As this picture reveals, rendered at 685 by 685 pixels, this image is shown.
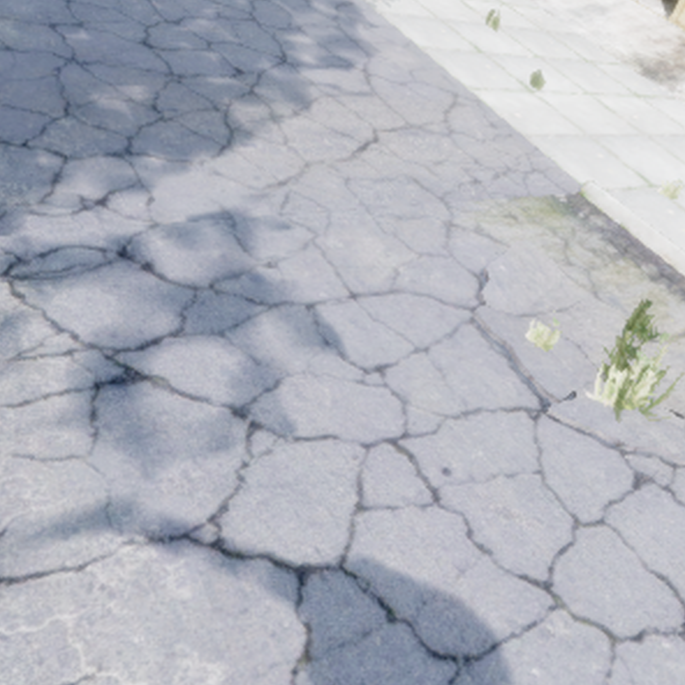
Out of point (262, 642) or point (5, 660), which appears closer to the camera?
point (5, 660)

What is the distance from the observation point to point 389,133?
6.35m

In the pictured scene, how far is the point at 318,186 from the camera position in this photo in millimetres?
5370

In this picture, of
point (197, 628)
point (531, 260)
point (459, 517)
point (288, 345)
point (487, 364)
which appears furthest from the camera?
point (531, 260)

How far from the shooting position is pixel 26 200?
4416 mm

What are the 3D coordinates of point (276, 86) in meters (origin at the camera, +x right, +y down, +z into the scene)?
(-0.58, -2.31, 6.43)

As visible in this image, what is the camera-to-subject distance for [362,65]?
7.33 m

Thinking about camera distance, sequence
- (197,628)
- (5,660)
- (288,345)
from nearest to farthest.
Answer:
(5,660) < (197,628) < (288,345)

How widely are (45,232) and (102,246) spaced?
32cm

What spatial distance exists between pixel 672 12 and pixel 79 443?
501 inches

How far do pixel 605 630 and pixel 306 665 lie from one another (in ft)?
4.35

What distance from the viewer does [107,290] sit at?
4.05 meters

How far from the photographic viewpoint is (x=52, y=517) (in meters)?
3.08

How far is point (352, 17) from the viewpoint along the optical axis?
8382 millimetres

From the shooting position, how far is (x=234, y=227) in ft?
15.5

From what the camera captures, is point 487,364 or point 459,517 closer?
point 459,517

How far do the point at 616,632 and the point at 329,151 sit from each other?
3956 millimetres

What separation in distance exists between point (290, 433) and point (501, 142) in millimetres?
4336

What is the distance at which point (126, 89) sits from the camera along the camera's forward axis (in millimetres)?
5686

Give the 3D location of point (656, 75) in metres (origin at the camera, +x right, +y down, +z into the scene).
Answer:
(4.55, -3.88, 9.95)

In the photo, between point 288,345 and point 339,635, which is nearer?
point 339,635

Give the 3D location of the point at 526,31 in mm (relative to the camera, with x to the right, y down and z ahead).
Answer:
(2661, -4510, 9990)

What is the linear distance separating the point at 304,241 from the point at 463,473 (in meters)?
1.89
